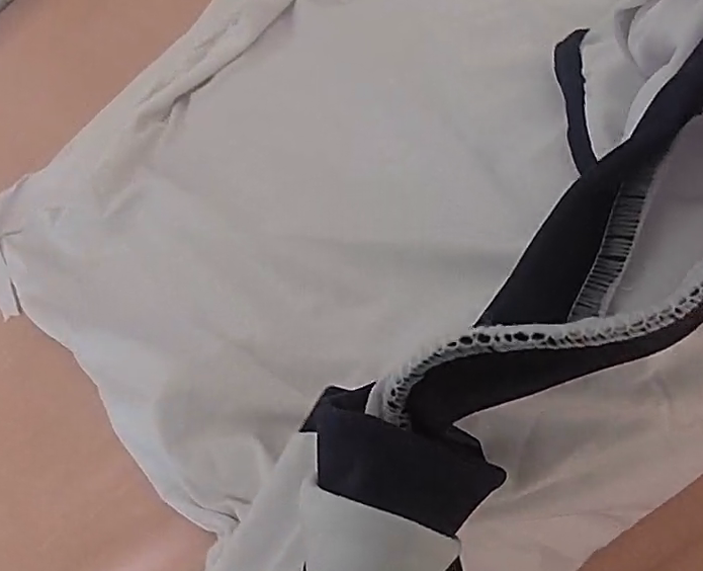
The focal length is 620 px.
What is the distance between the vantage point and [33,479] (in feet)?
0.94

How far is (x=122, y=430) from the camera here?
26.3cm

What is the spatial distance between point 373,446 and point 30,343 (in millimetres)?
310

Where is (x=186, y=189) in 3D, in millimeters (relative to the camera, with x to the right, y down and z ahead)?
(-82, -49, 302)

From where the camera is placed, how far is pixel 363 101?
10.91 inches

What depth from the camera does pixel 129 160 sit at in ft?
1.07

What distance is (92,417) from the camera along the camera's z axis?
28.3cm

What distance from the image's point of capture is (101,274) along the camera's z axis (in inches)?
11.87

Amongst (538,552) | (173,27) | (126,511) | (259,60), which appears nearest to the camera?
(538,552)

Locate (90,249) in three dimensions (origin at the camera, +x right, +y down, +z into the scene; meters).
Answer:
(-0.139, -0.022, 0.312)

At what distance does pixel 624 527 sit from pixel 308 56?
0.26m

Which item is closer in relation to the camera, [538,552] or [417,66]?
[538,552]

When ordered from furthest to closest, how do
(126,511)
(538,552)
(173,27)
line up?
(173,27) > (126,511) > (538,552)

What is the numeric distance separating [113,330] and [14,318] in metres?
0.11

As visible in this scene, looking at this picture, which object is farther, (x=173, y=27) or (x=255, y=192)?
(x=173, y=27)

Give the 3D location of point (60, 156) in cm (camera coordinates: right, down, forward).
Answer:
(-18.6, -8.7, 36.5)

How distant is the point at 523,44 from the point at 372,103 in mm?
72

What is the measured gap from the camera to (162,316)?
10.78 inches

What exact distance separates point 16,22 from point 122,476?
52.6cm

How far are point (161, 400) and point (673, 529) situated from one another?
0.20 m

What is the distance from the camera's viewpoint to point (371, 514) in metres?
0.08

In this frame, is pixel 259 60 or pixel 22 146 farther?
pixel 22 146

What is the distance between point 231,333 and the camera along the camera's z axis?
254 mm
